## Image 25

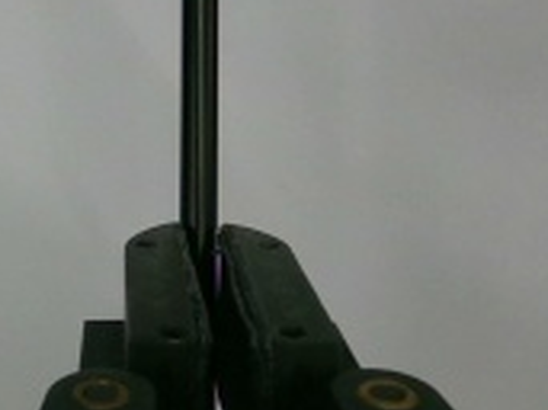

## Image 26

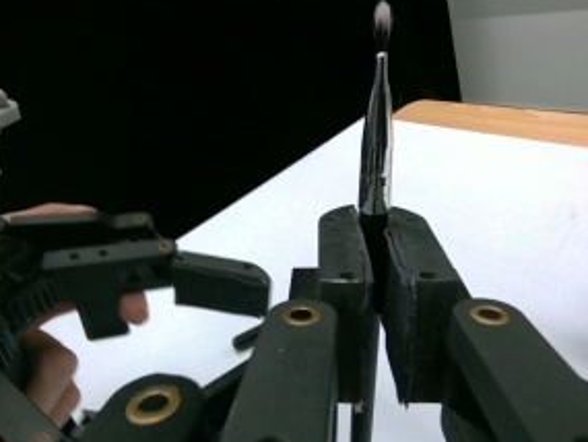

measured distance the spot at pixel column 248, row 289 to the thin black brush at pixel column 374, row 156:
9.5 centimeters
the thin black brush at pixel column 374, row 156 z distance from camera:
10.2 centimeters
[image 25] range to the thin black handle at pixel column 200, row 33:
9.0 centimeters
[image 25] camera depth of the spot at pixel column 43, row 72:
17.7 centimeters
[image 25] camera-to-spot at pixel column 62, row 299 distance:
16.4 centimeters
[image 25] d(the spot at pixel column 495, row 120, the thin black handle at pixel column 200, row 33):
11.7 centimeters
